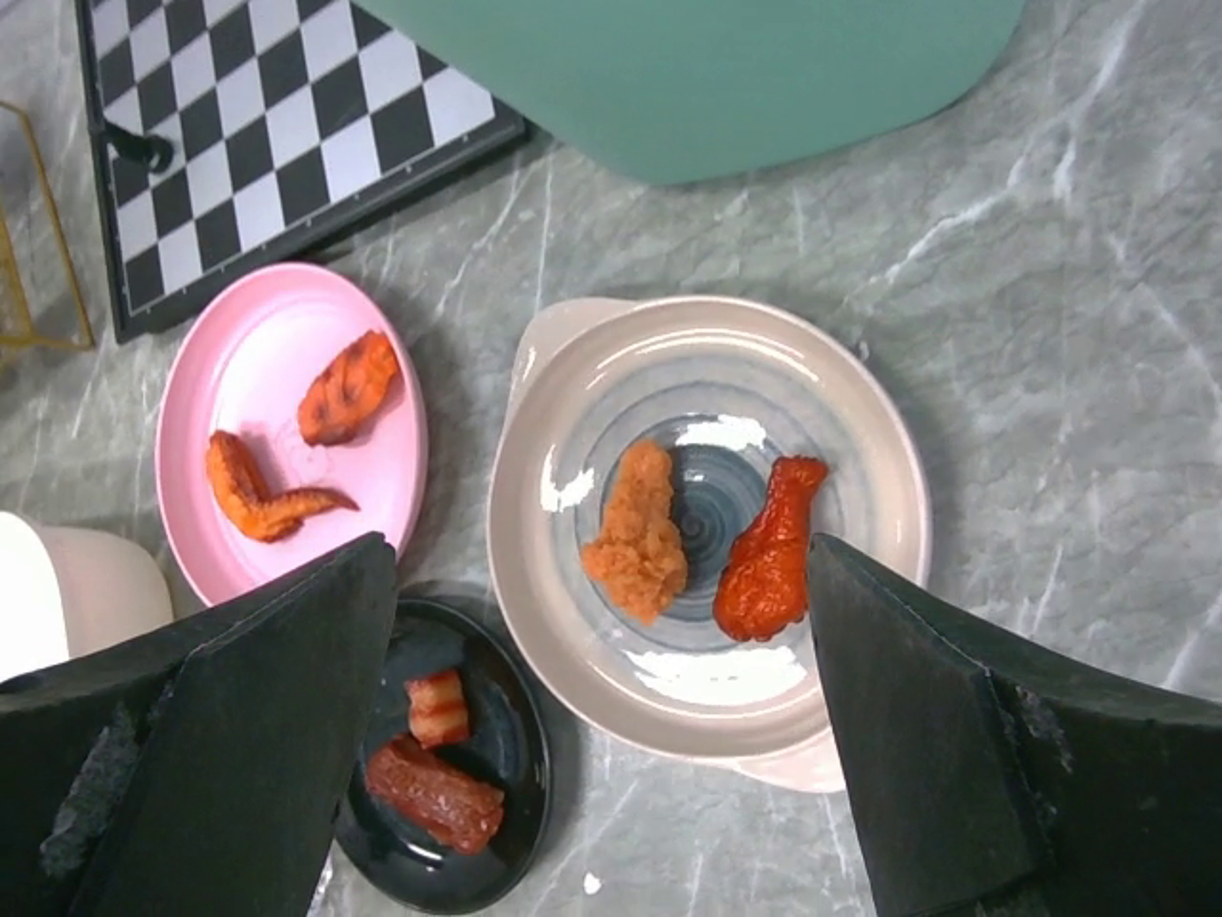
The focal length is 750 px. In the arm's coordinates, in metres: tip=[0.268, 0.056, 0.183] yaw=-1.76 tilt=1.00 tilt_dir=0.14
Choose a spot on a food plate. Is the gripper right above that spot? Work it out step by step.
Food plate: at (736, 386)
Going straight down, the gripper lands at: (794, 520)
Error right in the picture ≈ -0.029 m
Error up in the picture ≈ 0.054 m
Picture right, in the arm's axes = (cos(yaw), sin(yaw)) = (cos(-1.76), sin(-1.76)) = (-0.188, -0.982)
Picture up, in the arm's axes = (-sin(yaw), cos(yaw)) = (0.982, -0.188)
Move = error right × picture right + error up × picture up = -0.029 × (-0.188, -0.982) + 0.054 × (0.982, -0.188) = (0.058, 0.018) m
Target = tip + move = (0.268, 0.056) + (0.058, 0.018) = (0.326, 0.074) m
Distance to move = √(0.058² + 0.018²) = 0.061 m
Lined up (within 0.02 m)? 0.061 ≥ 0.02, so no
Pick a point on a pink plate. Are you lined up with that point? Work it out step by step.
Pink plate: at (256, 348)
Going straight down, the gripper lands at: (794, 520)
Error right in the picture ≈ -0.314 m
Error up in the picture ≈ 0.093 m
Picture right, in the arm's axes = (cos(yaw), sin(yaw)) = (cos(-1.76), sin(-1.76)) = (-0.188, -0.982)
Picture up, in the arm's axes = (-sin(yaw), cos(yaw)) = (0.982, -0.188)
Move = error right × picture right + error up × picture up = -0.314 × (-0.188, -0.982) + 0.093 × (0.982, -0.188) = (0.150, 0.291) m
Target = tip + move = (0.268, 0.056) + (0.150, 0.291) = (0.418, 0.347) m
Distance to move = √(0.150² + 0.291²) = 0.327 m
Lined up (within 0.02 m)? 0.327 ≥ 0.02, so no
